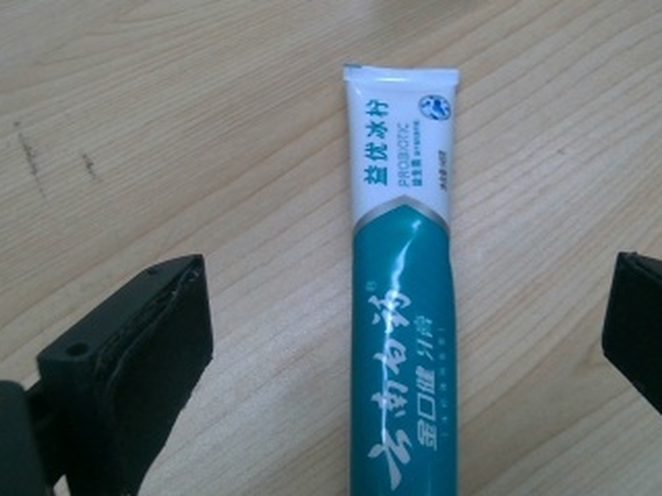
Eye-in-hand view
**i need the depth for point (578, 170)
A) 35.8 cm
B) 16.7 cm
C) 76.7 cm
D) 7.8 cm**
B

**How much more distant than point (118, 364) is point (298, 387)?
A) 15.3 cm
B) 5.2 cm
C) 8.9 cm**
C

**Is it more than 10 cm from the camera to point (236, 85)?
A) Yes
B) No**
A

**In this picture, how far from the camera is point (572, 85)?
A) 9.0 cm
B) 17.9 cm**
B

